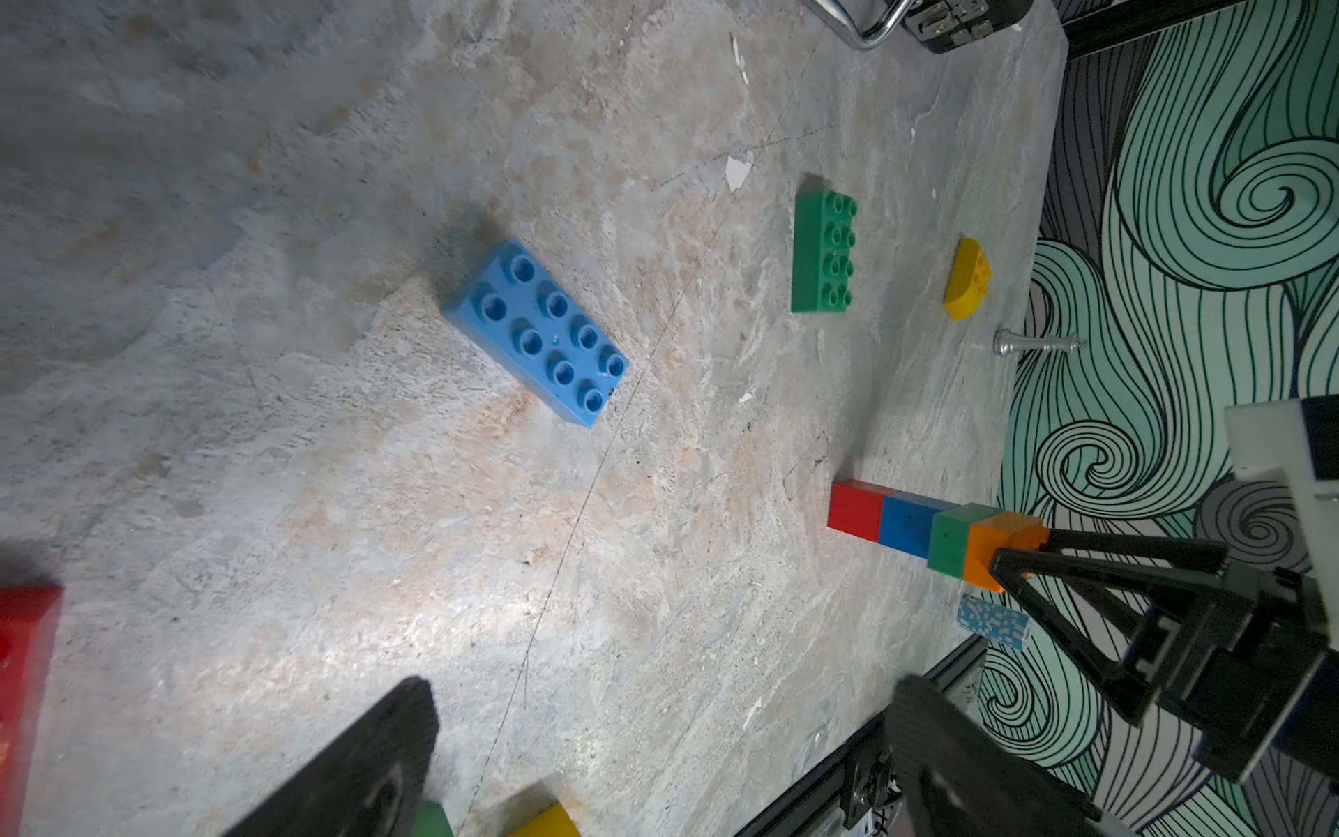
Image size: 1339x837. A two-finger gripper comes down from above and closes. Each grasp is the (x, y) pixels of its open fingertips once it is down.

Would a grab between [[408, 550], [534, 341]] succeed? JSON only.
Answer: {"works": false, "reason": "finger_hits_object"}

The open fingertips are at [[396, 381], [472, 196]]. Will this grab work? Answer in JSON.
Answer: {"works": false, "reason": "slips"}

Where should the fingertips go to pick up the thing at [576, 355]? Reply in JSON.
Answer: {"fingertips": [[493, 400], [576, 284]]}

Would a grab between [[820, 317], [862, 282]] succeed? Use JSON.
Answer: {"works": false, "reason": "finger_hits_object"}

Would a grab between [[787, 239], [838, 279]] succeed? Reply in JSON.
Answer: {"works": true}

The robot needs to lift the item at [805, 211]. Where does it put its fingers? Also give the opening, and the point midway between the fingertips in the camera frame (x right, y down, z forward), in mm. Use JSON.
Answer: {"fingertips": [[802, 333], [834, 188]], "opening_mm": 89, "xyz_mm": [98, -98, 293]}

